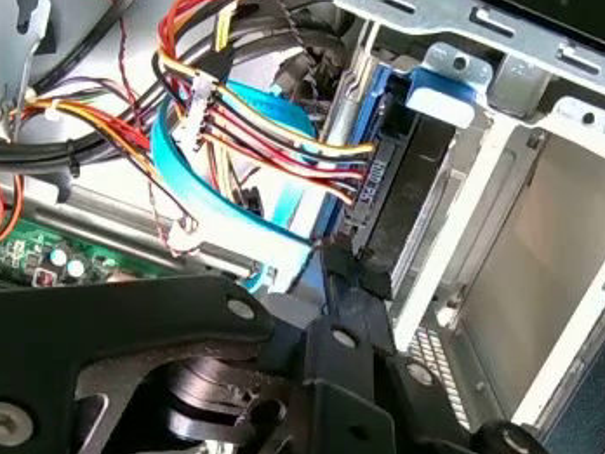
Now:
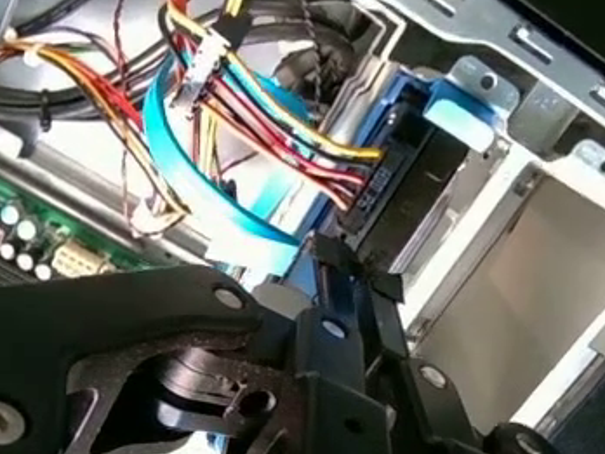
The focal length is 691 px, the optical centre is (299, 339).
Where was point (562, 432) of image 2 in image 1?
[590, 373]
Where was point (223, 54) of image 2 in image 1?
[214, 89]
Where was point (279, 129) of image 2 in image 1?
[276, 143]
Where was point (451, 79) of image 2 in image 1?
[425, 66]
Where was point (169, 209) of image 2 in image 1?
[199, 226]
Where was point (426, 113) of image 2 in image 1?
[408, 103]
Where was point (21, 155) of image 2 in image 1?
[59, 201]
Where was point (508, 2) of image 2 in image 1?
out of view
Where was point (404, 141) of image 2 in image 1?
[394, 131]
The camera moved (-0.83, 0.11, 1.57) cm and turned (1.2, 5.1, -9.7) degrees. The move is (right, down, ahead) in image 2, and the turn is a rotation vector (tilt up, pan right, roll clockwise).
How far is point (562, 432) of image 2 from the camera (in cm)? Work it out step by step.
Match in image 1: (590, 373)
Lens distortion: small
Corrected for the turn = (590, 373) rotated by (-1.2, -5.1, 9.7) degrees = (510, 428)
Shift in x = 510 - 562 = -52 px
Pixels from centre = 510 - 299 = 211 px
Depth = (focal length × move right - pixels from centre × move ahead) / shift = (691 × (-0.83) - 211 × 1.57) / (-52) = (-573.53 - 331.27) / (-52) = -904.8 / (-52) = 17.4 cm
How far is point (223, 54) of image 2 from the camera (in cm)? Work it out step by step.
Match in image 1: (214, 89)
Lens distortion: small
Corrected for the turn = (214, 89) rotated by (-1.2, -5.1, 9.7) degrees = (195, 86)
Shift in y = 86 - 54 = 32 px
Pixels from centre = 86 - 339 = -253 px
Depth = (focal length × move down - pixels from centre × move ahead) / shift = (691 × 0.11 - (-253) × 1.57) / 32 = (76.01 - (-397.21)) / 32 = 473.22 / 32 = 14.8 cm
